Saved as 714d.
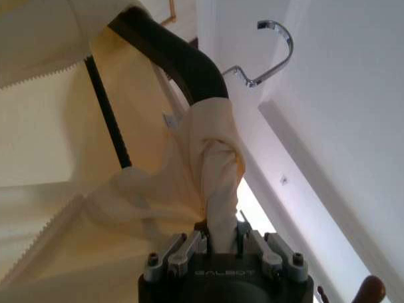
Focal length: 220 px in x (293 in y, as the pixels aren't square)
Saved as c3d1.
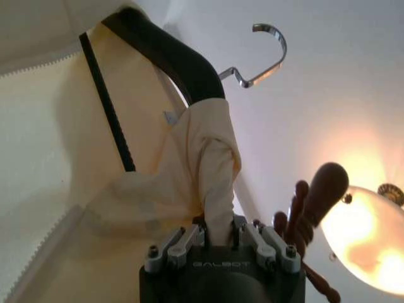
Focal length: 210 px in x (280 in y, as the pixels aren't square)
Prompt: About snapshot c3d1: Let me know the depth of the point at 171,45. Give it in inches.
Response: approx. 9.5 inches

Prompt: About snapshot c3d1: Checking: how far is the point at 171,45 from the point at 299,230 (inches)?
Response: approx. 17.2 inches

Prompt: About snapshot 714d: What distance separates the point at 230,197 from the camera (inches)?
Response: approx. 7.0 inches

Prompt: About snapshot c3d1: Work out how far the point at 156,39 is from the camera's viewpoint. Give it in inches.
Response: approx. 9.6 inches

